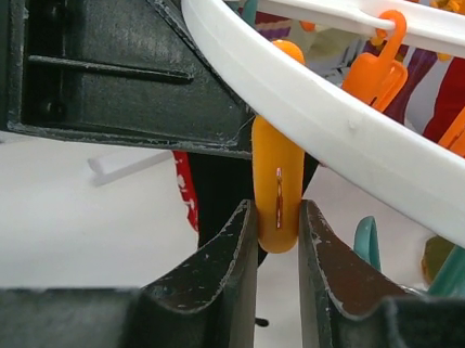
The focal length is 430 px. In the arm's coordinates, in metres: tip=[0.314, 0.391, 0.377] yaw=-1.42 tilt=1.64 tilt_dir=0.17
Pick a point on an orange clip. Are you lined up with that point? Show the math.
Orange clip: at (276, 188)
Spot straight below the gripper: (279, 210)
Offset right in the image ~ -0.005 m
Offset up in the image ~ -0.007 m, ignoring height (the point only appears above the landing spot because of the viewpoint)
Image right, in the arm's axes = (cos(yaw), sin(yaw)) = (cos(-1.42), sin(-1.42)) = (0.150, -0.989)
Image up, in the arm's axes = (-sin(yaw), cos(yaw)) = (0.989, 0.150)
Move = offset right * image right + offset up * image up = -0.005 * (0.150, -0.989) + (-0.007) * (0.989, 0.150) = (-0.008, 0.004) m
New position = tip + move = (0.314, 0.391) + (-0.008, 0.004) = (0.306, 0.395) m
Distance to move = sqrt((-0.008)**2 + 0.004**2) = 0.009 m
Lined up (within 0.02 m)? 0.009 < 0.02, so yes
